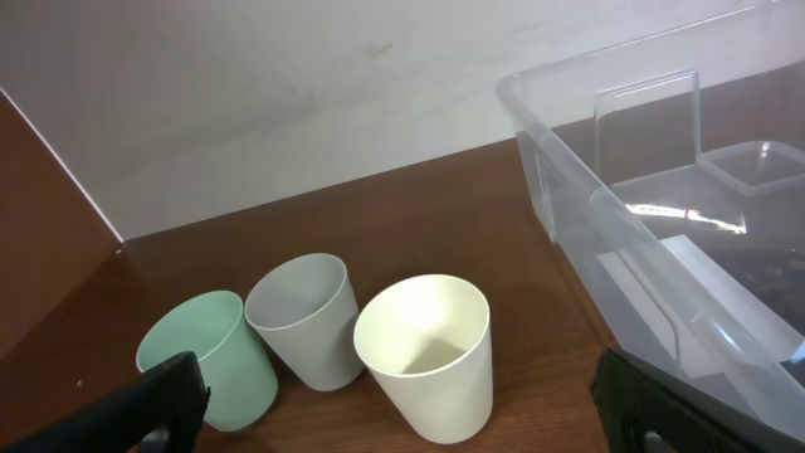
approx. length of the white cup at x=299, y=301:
0.102 m
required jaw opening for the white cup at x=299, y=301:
0.067 m
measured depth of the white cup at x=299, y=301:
0.332 m
